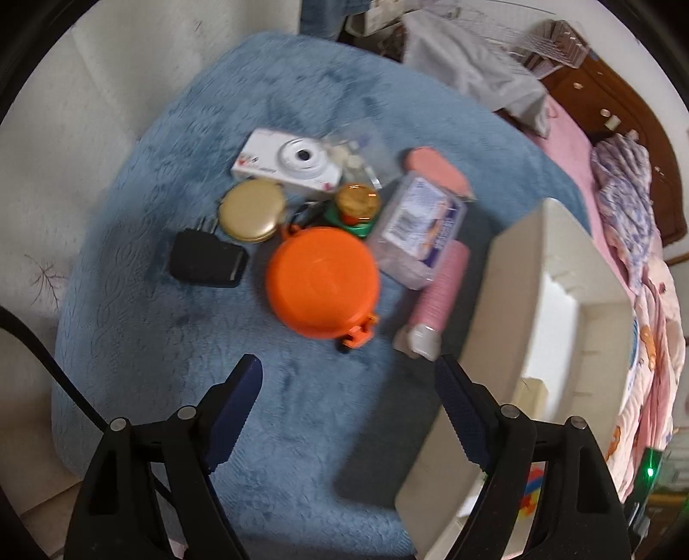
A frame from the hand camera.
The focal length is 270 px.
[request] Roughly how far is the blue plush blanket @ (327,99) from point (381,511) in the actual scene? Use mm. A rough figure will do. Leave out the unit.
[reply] 425
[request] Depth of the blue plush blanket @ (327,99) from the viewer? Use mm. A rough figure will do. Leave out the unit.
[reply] 244
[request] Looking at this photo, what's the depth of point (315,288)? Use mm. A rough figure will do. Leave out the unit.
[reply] 165
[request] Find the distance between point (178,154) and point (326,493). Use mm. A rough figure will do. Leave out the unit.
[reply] 340
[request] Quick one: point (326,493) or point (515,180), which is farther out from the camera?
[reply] point (515,180)
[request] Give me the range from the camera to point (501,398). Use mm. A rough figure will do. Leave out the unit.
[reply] 137
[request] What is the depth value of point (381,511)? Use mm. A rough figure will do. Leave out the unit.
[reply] 177
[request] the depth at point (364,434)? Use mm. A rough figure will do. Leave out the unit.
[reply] 190
